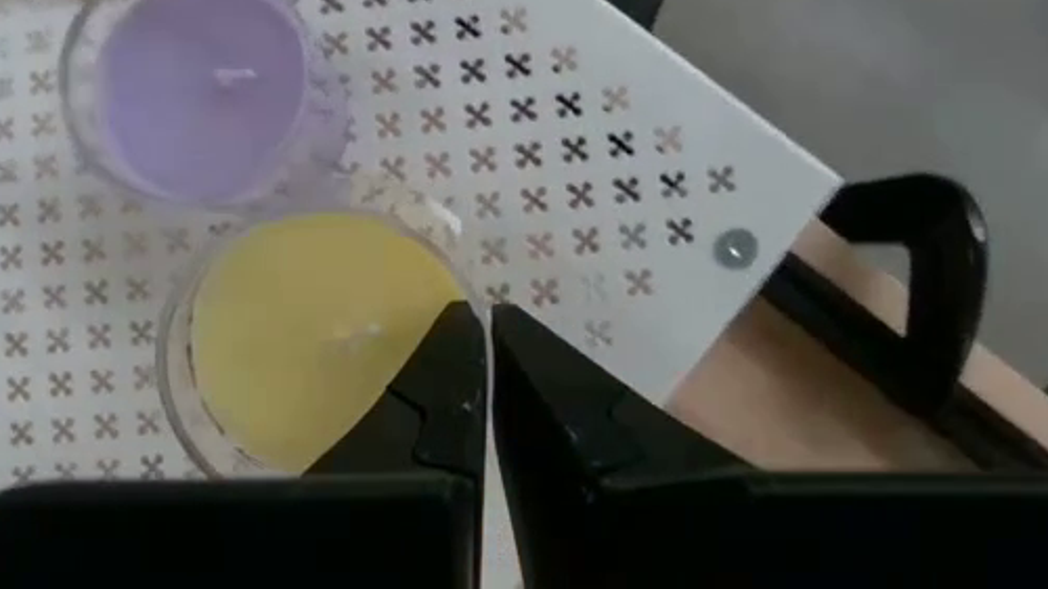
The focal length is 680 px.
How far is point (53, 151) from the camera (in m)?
0.18
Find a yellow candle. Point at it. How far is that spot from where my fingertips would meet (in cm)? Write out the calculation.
Where the fingertips would meet: pixel (492, 331), depth: about 10.9 cm
Yellow candle: pixel (325, 292), depth: about 11.2 cm
Ahead = object depth - fingertip depth = 11.2 - 10.9 = 0.3 cm
Right of the fingertips: about -2.7 cm
Down from the fingertips: about -0.6 cm
Straight-line distance = sqrt(ahead^2 + right^2 + down^2) = sqrt(0.3^2 + (-2.7)^2 + (-0.6)^2) = 2.8 cm
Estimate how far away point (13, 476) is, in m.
0.17
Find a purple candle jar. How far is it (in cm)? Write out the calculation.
Pixel: (204, 105)
Edges: (69, 116), (315, 48)
Apparent span = sqrt((315 - 69)^2 + (116 - 48)^2) = 255 px
True span: about 5.3 cm
Distance from the camera = focal length * true span / apparent span = 680 * 5.3 / 255 = 14.1 cm
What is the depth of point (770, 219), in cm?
16.3
